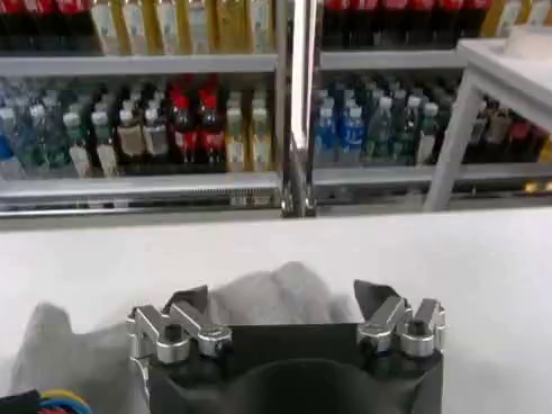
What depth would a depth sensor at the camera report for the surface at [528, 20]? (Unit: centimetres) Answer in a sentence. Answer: The distance between the lens and the surface at [528, 20] is 94.3 centimetres.
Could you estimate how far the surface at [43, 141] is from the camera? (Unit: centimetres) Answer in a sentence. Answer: The surface at [43, 141] appears at a camera distance of 98.7 centimetres.
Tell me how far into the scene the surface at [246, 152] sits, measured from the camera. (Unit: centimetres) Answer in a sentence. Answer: The surface at [246, 152] lies at roughly 107.3 centimetres from the camera.
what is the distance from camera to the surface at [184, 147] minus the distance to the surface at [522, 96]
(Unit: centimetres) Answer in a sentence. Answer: The surface at [184, 147] is farther from the camera than the surface at [522, 96] by 38.5 centimetres.
